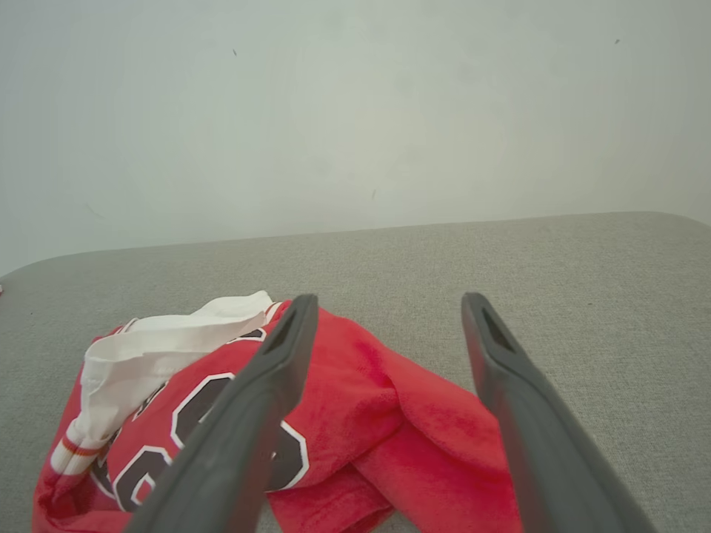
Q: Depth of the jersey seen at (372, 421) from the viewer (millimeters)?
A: Approx. 191 mm.
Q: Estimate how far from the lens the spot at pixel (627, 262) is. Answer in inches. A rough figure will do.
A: Approx. 13 in.
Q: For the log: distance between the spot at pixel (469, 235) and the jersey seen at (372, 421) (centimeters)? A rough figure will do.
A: Approx. 30 cm.
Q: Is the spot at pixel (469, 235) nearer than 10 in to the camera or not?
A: No.
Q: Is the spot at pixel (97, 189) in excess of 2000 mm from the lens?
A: No.
